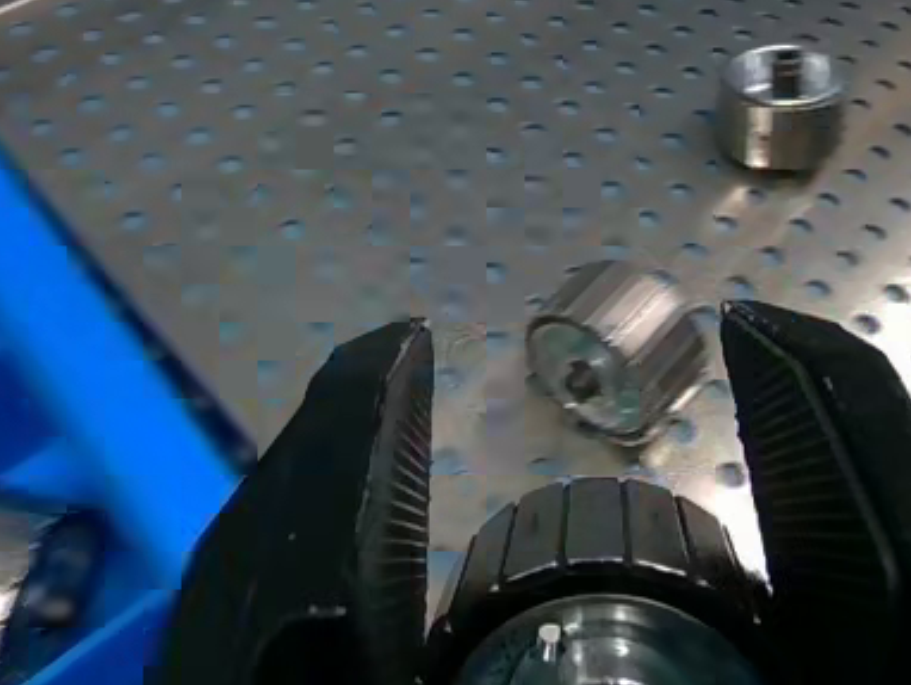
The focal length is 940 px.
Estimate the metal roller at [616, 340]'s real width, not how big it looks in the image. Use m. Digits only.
0.04
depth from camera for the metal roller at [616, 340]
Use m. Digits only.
0.20
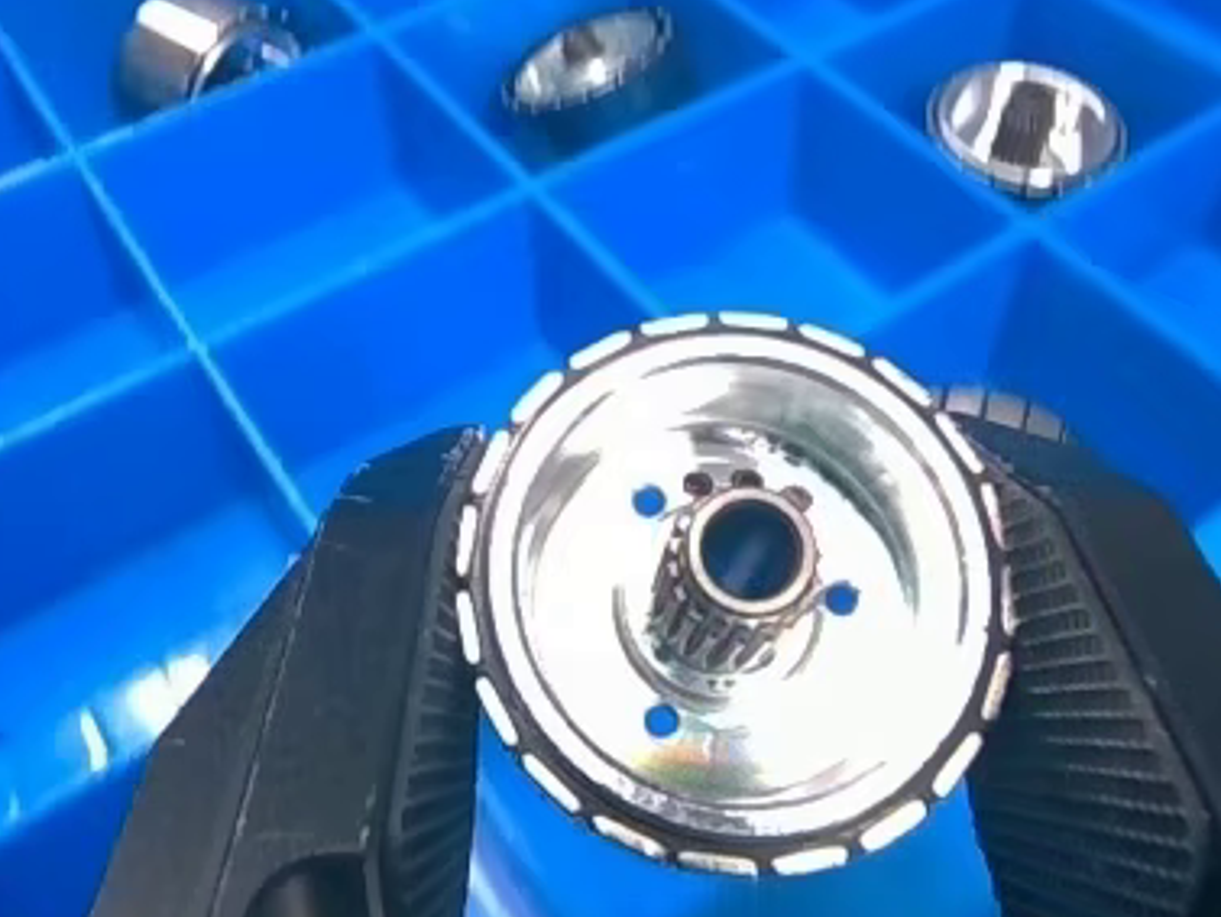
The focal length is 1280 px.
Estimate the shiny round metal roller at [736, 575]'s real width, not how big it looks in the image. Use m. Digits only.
0.03
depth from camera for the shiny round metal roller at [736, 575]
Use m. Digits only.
0.08
